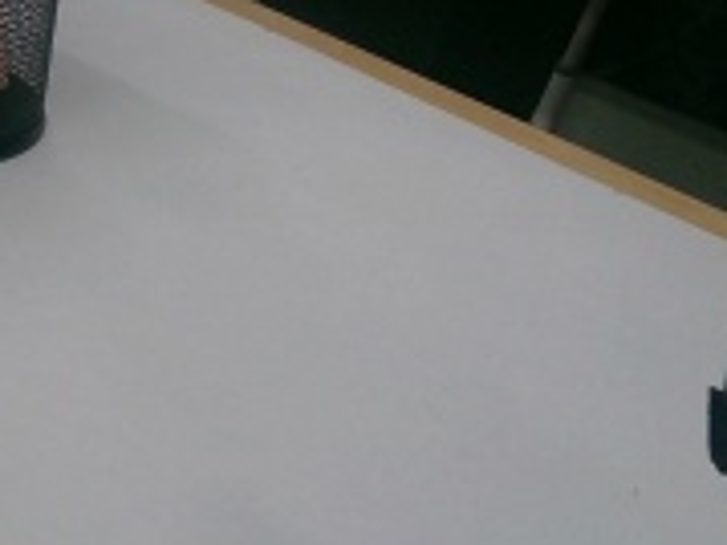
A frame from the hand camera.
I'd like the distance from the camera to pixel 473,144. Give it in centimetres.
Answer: Estimated at 42.8 cm.
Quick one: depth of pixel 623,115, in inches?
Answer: Depth: 68.6 in.
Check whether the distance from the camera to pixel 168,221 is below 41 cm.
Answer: yes
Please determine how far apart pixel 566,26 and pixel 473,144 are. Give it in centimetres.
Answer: Just about 134.9 cm.
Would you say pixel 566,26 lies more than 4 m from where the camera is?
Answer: no
